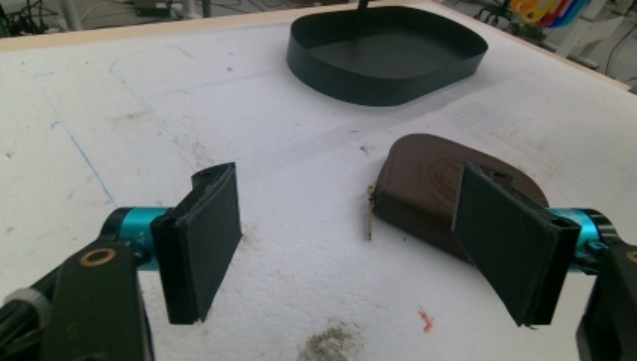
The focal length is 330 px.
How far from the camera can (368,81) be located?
0.970 feet

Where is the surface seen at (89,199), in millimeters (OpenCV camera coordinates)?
(-131, 11, 185)

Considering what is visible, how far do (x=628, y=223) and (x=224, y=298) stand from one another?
12.40 inches

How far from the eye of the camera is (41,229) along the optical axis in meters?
0.17

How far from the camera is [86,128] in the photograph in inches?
8.83

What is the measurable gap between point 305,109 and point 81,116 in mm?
170

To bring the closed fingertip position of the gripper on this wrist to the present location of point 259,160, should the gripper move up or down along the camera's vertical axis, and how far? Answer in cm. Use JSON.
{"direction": "up", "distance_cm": 2.2}

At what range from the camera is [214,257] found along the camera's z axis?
0.08 meters

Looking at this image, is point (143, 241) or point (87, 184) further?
point (87, 184)

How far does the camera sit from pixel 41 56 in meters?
0.28

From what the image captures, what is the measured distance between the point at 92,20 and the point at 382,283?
6.932 feet

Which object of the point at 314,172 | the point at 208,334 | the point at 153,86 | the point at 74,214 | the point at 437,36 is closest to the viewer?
the point at 208,334

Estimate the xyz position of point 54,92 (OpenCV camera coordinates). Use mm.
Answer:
(-201, -67, 246)

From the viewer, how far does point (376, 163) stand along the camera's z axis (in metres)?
0.26

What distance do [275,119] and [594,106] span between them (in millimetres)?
429

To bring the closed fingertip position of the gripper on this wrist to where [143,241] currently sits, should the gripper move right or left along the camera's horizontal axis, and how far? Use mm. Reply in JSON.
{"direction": "left", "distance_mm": 50}

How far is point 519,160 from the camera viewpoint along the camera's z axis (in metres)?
0.30

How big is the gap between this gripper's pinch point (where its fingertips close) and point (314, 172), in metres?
0.12

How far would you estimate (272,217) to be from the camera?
0.20 meters

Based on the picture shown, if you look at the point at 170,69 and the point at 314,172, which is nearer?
the point at 314,172

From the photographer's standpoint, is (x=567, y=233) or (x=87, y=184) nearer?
(x=567, y=233)

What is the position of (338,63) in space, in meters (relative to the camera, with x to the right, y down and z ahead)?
(0.022, -0.131, 0.366)

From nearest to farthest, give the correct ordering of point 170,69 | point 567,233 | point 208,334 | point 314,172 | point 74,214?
point 567,233
point 208,334
point 74,214
point 314,172
point 170,69

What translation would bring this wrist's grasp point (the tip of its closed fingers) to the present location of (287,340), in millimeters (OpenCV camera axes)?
(-24, 67, 37)

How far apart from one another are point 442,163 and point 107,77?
277 millimetres

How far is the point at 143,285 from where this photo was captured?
15.4 centimetres

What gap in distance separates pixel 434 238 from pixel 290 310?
0.10 meters
